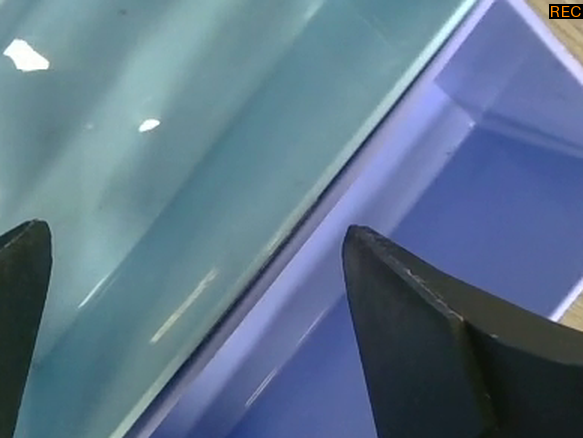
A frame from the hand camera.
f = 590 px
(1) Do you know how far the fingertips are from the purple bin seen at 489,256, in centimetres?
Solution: around 8.8 centimetres
